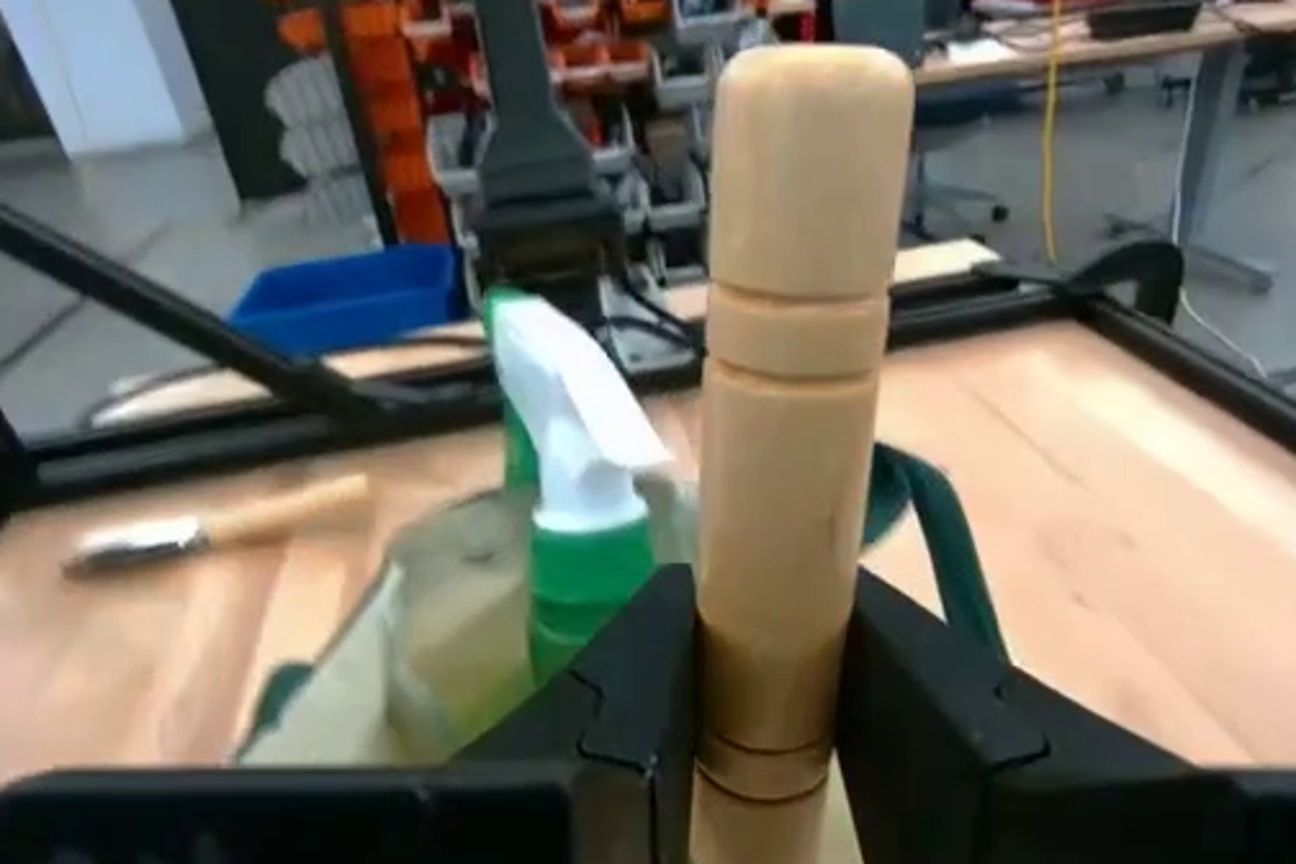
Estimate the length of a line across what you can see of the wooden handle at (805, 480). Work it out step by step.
Real size ≈ 1.6 cm
Edge pixels: (701, 475), (868, 484)
Size in pixels = √((868 − 701)² + (484 − 475)²) = 167 px
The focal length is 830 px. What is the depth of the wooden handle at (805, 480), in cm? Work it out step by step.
Depth = focal length × real size / size in pixels = 830 × 1.6 / 167 = 8.0 cm
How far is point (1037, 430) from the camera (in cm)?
48.1
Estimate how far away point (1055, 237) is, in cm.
301.0
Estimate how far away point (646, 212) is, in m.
2.11
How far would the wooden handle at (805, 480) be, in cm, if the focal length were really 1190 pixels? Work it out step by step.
Depth = focal length × real size / size in pixels = 1190 × 1.6 / 167 = 11.4 cm
